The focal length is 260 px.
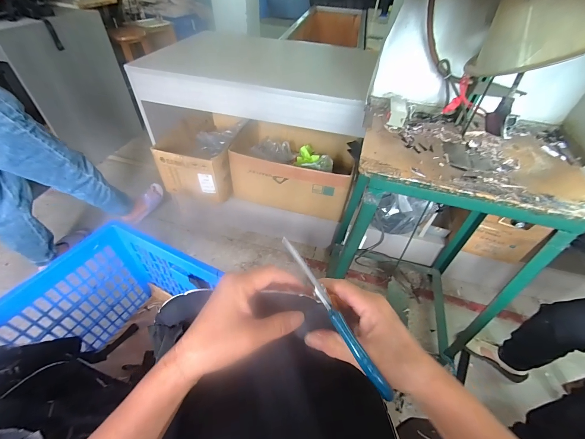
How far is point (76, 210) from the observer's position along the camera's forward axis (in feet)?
5.477

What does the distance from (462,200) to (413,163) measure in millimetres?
125

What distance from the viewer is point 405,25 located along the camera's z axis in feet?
2.066

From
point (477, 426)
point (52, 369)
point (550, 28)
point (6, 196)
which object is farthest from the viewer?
point (6, 196)

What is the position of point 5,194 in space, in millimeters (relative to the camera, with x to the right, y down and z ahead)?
(-1085, -94, 995)

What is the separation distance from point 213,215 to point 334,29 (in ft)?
6.519

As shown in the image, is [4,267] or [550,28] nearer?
[550,28]

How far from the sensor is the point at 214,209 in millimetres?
1375

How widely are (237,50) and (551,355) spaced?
5.840 feet

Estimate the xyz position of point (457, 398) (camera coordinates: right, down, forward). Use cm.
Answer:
(13.7, 14.8, 21.9)

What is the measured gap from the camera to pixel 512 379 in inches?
37.37

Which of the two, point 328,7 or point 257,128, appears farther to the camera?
point 328,7

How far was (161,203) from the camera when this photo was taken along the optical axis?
148.1 cm

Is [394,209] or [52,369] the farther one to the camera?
[394,209]

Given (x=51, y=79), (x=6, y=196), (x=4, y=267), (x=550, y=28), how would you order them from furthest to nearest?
(x=51, y=79), (x=4, y=267), (x=6, y=196), (x=550, y=28)

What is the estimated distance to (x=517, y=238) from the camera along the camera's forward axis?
3.253ft

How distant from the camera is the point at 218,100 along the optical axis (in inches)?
40.13

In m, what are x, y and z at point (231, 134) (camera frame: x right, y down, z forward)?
(-0.306, -0.428, 1.322)

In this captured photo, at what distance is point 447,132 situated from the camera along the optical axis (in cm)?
68.7

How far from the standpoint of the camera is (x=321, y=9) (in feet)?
7.230

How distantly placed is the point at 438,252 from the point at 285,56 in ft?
4.137

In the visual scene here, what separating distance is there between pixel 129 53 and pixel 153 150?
5.031ft

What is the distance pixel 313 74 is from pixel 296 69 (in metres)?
0.097
